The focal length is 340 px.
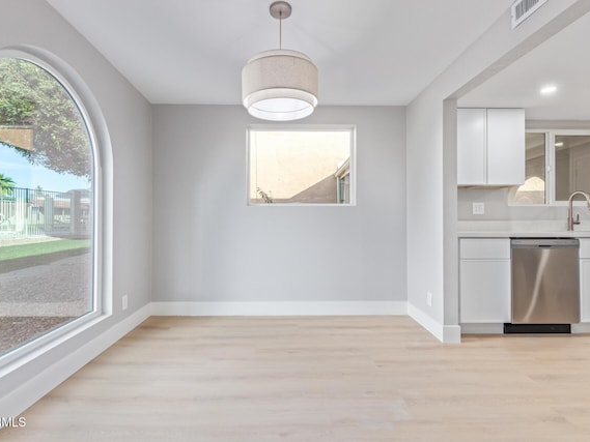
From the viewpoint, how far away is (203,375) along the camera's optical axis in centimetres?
235

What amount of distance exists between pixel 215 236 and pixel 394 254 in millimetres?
2094

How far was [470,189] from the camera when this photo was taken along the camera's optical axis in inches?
160

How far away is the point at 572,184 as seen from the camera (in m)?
4.26

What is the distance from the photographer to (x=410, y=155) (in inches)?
154

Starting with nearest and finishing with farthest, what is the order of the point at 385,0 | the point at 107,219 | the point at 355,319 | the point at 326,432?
the point at 326,432
the point at 385,0
the point at 107,219
the point at 355,319

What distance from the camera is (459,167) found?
371cm

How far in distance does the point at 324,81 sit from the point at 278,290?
229cm

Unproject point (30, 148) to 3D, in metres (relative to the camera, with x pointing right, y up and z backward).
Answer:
(-1.69, 0.46, -2.11)

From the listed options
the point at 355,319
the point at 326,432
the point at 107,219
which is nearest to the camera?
the point at 326,432

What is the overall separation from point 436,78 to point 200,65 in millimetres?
2148

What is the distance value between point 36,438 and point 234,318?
7.25 feet

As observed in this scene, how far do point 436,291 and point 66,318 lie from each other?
3.12 metres

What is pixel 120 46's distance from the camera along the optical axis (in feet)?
8.34

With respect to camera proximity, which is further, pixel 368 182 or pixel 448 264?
pixel 368 182

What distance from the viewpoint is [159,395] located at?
6.76 feet

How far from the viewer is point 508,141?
3.76m

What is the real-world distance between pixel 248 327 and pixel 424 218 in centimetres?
211

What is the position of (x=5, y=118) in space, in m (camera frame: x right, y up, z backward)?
(-1.67, 0.59, -1.90)

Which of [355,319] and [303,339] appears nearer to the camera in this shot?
[303,339]

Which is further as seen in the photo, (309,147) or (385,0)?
(309,147)

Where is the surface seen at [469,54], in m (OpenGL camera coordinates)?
(1.33, 1.28, -2.65)

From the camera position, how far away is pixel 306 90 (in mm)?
2033
